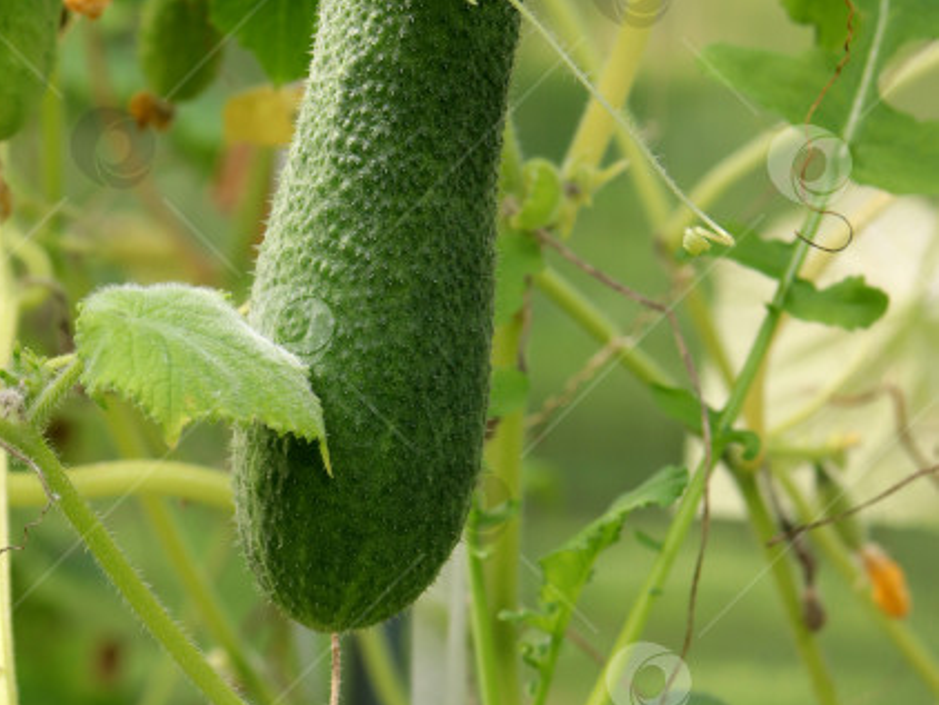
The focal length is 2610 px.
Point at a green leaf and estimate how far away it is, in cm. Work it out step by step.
Location: (192, 361)
Edge pixels: (78, 316), (321, 412)
Size in pixels = sqrt((321 - 78)^2 + (412 - 316)^2) = 261 px
Real size: about 3.8 cm
Depth = focal length * real size / size in pixels = 2610 * 3.8 / 261 = 38.0 cm
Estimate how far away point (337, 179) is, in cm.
39.6
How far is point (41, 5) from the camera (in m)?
0.49
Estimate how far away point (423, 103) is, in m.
0.39
